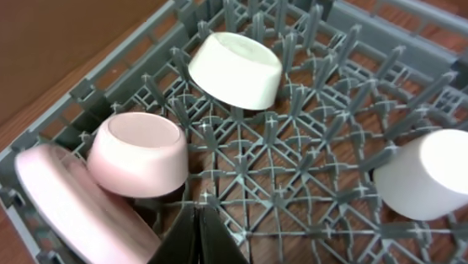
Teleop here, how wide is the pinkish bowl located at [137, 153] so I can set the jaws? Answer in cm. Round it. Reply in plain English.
The span of the pinkish bowl located at [137, 153] from edge to edge is 11 cm.

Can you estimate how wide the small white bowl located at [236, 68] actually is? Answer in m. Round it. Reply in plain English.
Width-wise, the small white bowl located at [236, 68] comes in at 0.10 m.

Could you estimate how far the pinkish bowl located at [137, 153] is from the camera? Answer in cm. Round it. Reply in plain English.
The pinkish bowl located at [137, 153] has a depth from the camera of 27 cm.

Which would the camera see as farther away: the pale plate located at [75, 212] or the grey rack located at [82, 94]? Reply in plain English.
Between the pale plate located at [75, 212] and the grey rack located at [82, 94], the one lying at greater depth is the grey rack.

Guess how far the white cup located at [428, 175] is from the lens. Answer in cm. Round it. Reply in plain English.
The white cup located at [428, 175] lies at roughly 23 cm from the camera.

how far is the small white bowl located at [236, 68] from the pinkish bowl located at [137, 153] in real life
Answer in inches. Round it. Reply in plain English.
The 3D distance between the pinkish bowl located at [137, 153] and the small white bowl located at [236, 68] comes to 5 in.

